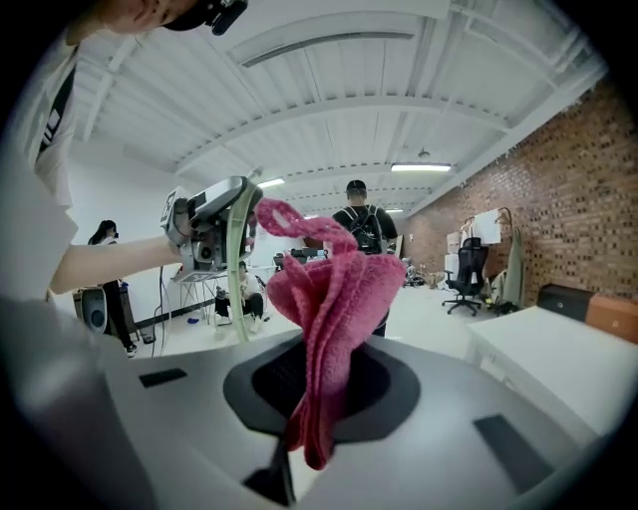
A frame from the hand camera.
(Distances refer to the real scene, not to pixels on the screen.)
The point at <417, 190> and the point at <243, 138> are 16 feet apart.
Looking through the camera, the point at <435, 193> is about 12 feet away.
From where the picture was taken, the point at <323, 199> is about 17 feet away.
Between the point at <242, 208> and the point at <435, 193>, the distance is 17 feet.
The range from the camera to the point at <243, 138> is 6 feet.
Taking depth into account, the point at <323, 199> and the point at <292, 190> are 4 feet apart.
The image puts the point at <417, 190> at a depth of 14 feet.
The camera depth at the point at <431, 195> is 13 feet.
